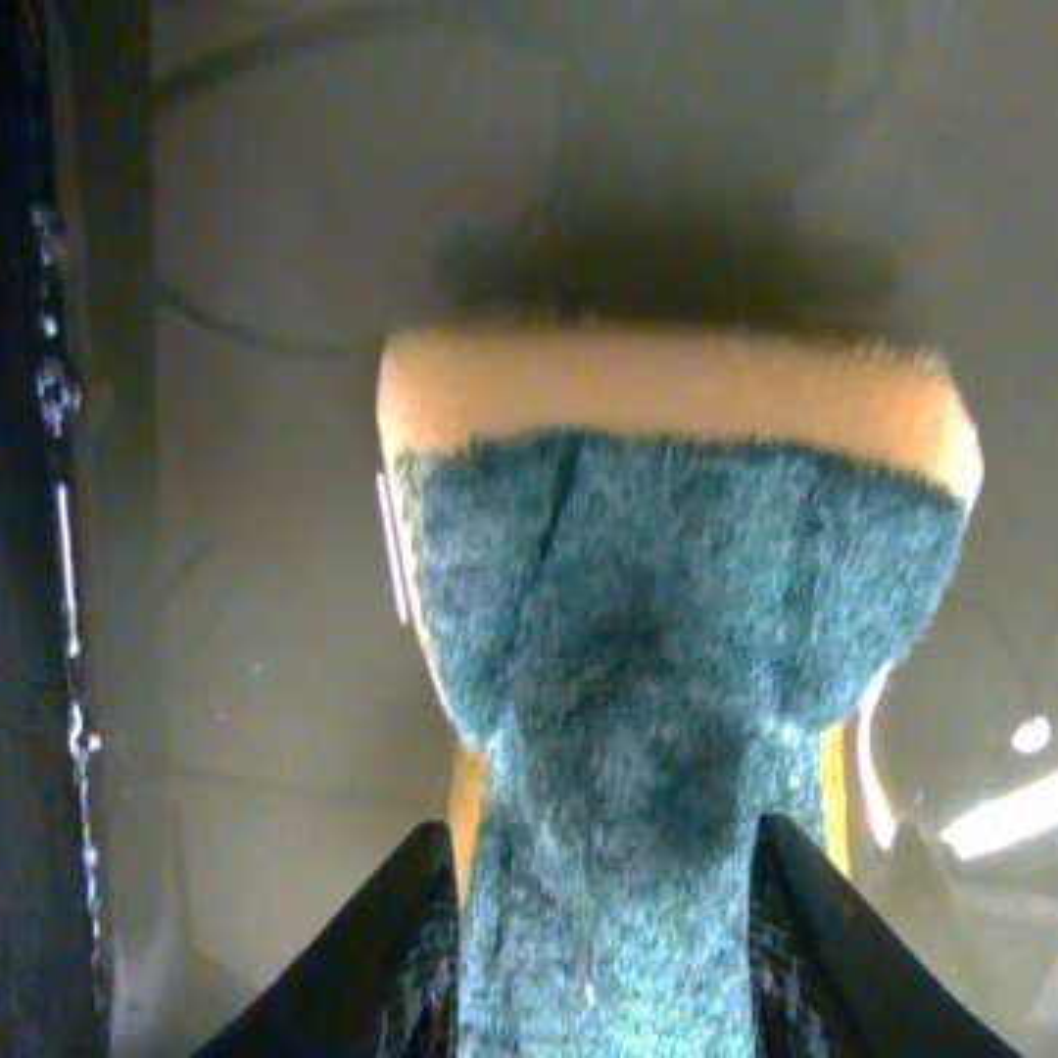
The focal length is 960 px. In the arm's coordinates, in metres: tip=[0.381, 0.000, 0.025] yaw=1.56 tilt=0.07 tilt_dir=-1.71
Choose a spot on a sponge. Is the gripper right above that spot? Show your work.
Sponge: at (683, 495)
Where the gripper would land: (602, 865)
Gap right in the image ≈ 0.007 m
Gap up in the image ≈ 0.039 m
Image right, in the arm's axes = (cos(yaw), sin(yaw)) = (cos(1.56), sin(1.56)) = (0.011, 1.000)
Image up, in the arm's axes = (-sin(yaw), cos(yaw)) = (-1.000, 0.011)
Move = gap right * image right + gap up * image up = 0.007 * (0.011, 1.000) + 0.039 * (-1.000, 0.011) = (-0.039, 0.007) m
Target = tip + move = (0.381, 0.000) + (-0.039, 0.007) = (0.342, 0.007) m
Distance to move = sqrt((-0.039)^2 + 0.007^2) = 0.040 m
Lined up (within 0.02 m)? 0.040 >= 0.02, so no
